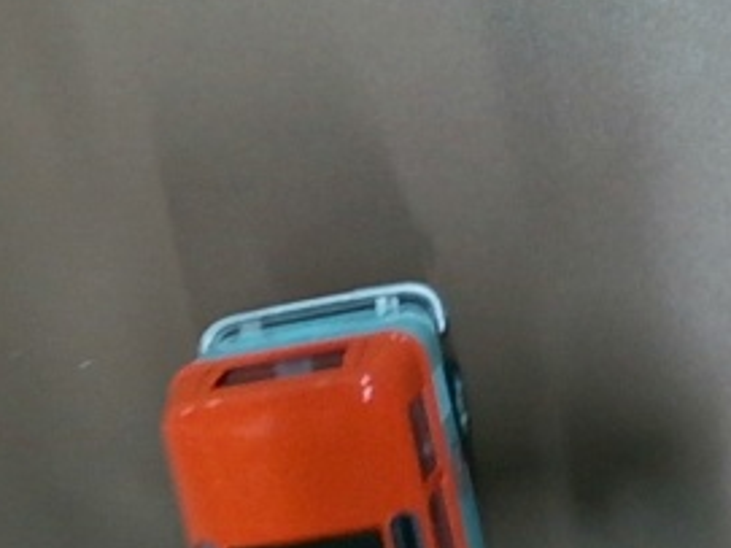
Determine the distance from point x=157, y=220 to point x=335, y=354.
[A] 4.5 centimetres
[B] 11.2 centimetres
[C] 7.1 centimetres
[C] 7.1 centimetres

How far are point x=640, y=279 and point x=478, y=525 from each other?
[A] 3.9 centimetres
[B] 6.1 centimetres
[B] 6.1 centimetres

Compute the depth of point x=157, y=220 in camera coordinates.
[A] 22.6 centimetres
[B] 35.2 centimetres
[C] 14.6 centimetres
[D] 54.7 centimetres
[A] 22.6 centimetres

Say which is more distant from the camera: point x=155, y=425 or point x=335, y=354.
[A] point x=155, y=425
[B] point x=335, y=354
[A] point x=155, y=425

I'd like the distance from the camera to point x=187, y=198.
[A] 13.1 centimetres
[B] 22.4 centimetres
[B] 22.4 centimetres

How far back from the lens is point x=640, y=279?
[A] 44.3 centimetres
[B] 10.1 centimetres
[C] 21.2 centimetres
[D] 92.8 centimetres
[C] 21.2 centimetres

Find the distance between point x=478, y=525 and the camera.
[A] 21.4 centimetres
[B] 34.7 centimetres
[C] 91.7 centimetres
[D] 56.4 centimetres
[A] 21.4 centimetres

